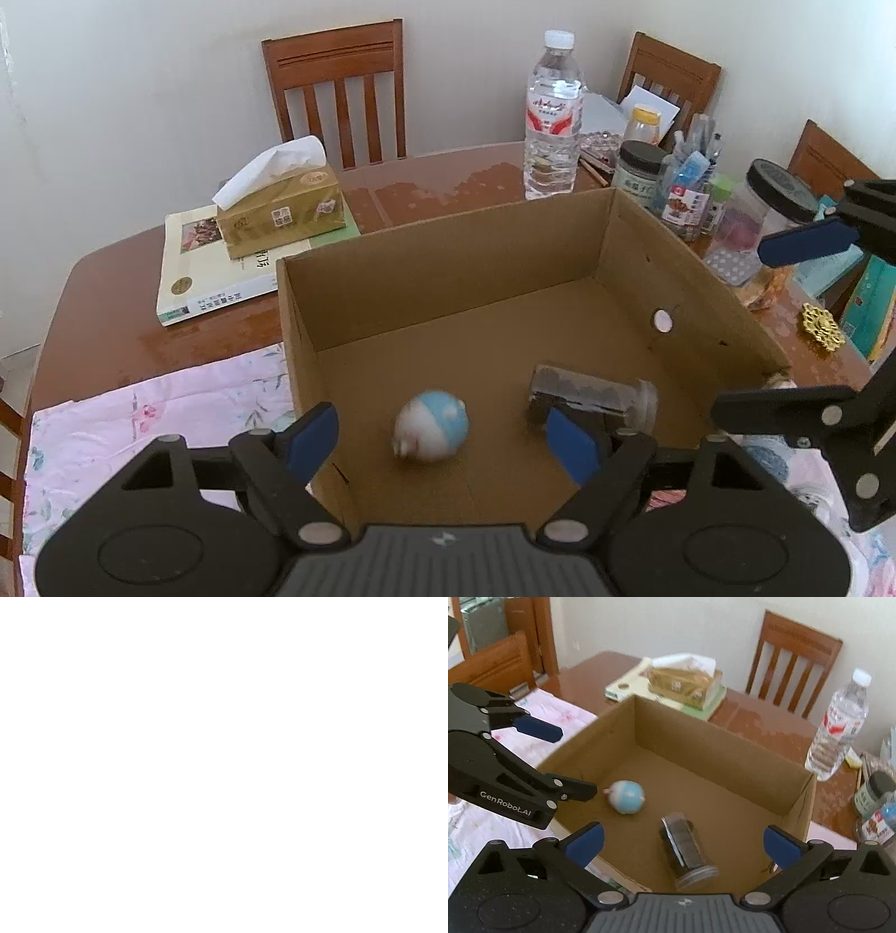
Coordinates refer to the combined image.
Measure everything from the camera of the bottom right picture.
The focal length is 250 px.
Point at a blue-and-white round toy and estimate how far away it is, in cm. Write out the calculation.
Location: (625, 796)
Edges: (618, 780), (634, 813)
Span in pixels = sqrt((634 - 618)^2 + (813 - 780)^2) = 37 px
Real span ≈ 4.9 cm
Depth = focal length * real span / span in pixels = 250 * 4.9 / 37 = 33.1 cm
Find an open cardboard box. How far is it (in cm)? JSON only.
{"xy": [720, 753], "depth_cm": 34.6}
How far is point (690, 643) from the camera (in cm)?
127.2
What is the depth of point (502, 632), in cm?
188.8
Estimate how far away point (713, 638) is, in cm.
118.5
